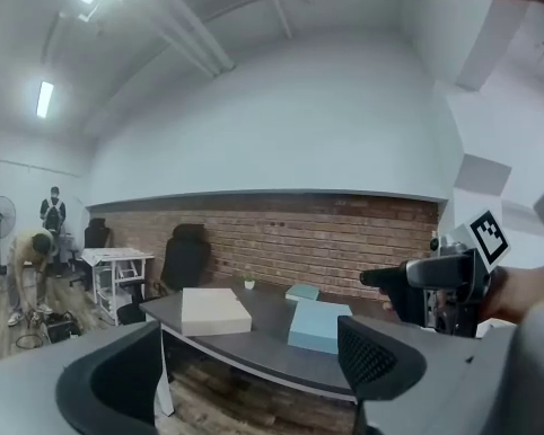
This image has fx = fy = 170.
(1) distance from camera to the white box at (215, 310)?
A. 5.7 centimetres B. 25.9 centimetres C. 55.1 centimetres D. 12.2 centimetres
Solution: C.
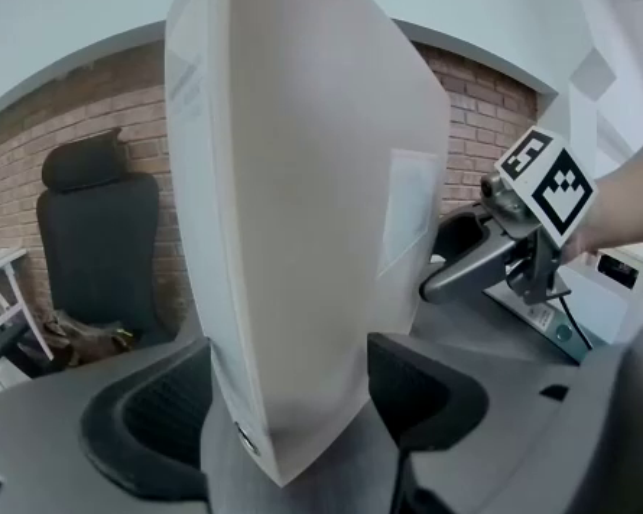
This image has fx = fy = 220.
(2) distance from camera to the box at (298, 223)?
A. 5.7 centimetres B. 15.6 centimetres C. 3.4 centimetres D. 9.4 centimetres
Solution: A.
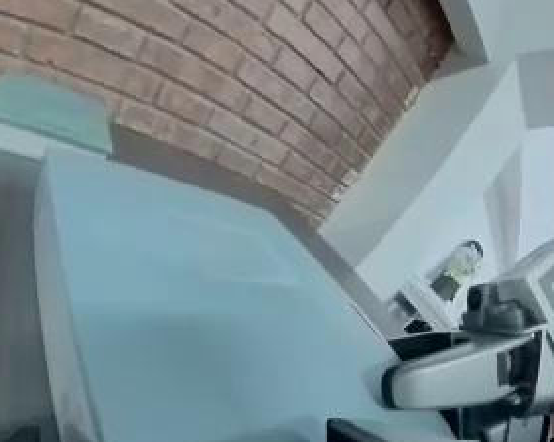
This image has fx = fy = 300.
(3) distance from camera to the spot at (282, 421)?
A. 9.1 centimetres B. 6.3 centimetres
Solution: A.
